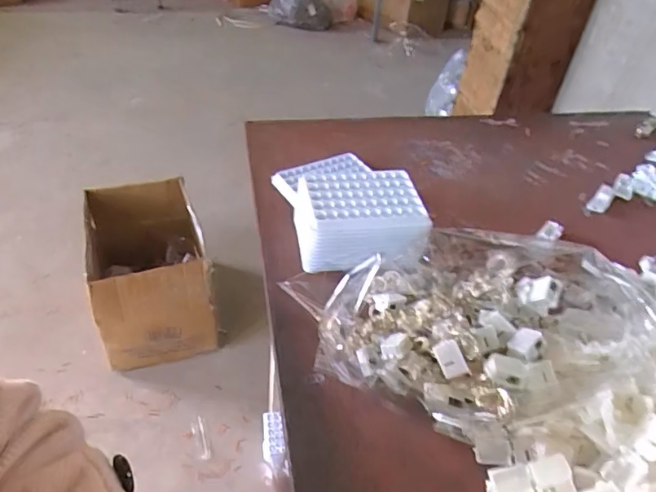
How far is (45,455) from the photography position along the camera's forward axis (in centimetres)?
29.6

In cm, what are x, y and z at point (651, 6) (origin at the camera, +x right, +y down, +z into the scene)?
(69.5, -51.6, 114.5)

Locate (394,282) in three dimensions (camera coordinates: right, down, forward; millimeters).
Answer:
(67, 37, 526)

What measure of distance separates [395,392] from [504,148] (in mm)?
497

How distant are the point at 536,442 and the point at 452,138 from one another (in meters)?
0.524

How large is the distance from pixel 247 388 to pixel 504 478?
0.962m

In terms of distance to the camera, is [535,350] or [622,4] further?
[622,4]

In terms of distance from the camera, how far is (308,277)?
553 millimetres

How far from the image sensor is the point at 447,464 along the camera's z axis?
407 mm

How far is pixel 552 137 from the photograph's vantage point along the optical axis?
84.9 cm

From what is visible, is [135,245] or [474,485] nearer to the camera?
[474,485]

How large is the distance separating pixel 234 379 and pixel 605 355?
98.7 centimetres

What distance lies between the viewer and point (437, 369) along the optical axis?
42.1 cm

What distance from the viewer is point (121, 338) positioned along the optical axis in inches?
46.08

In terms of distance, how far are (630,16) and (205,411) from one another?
1.350 meters

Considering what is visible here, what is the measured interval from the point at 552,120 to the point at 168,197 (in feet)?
3.140

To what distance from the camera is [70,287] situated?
152.9 cm

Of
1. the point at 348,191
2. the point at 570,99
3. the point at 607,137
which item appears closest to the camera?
the point at 348,191

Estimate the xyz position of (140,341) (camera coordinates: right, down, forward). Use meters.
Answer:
(-0.450, 0.230, 1.184)

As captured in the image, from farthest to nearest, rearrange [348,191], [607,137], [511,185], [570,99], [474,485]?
[570,99] → [607,137] → [511,185] → [348,191] → [474,485]

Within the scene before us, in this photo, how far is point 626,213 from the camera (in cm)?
70.3

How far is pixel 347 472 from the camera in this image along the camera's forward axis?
1.305ft

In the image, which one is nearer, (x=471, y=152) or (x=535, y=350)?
(x=535, y=350)
